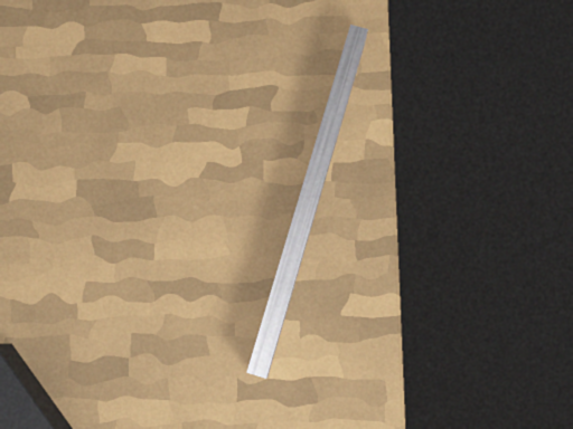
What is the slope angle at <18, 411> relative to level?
0 degrees.
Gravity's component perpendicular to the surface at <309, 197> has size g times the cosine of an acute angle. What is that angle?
0 degrees.
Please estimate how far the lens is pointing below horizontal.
78 degrees.
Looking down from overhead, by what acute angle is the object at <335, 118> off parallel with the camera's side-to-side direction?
74 degrees.
